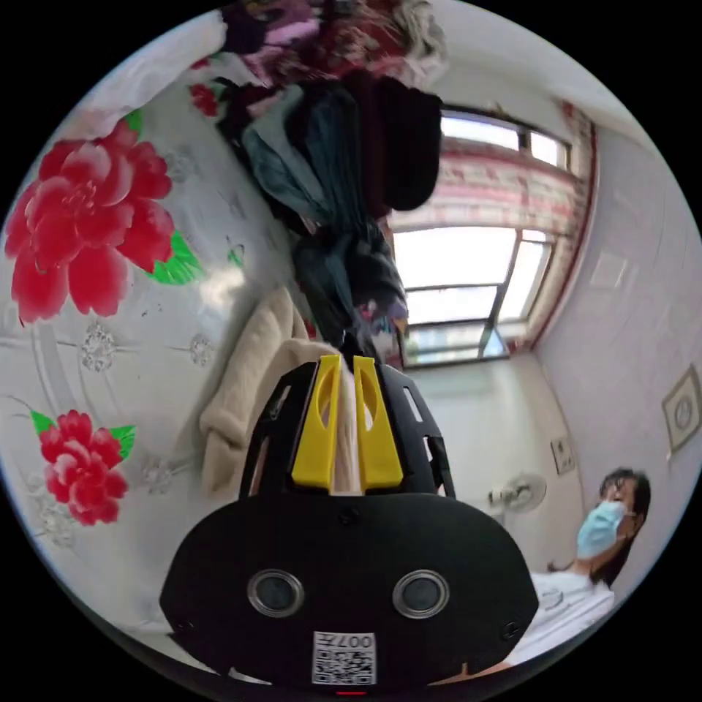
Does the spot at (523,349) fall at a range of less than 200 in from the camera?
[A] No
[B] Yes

B

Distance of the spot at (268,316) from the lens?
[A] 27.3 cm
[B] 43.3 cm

A

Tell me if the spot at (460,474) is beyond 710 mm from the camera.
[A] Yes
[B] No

A

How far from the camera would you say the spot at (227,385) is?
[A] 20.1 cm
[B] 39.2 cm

A

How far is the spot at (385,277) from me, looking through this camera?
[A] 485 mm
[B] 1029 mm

A

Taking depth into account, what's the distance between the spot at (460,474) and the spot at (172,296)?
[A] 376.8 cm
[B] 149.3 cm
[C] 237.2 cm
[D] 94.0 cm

C

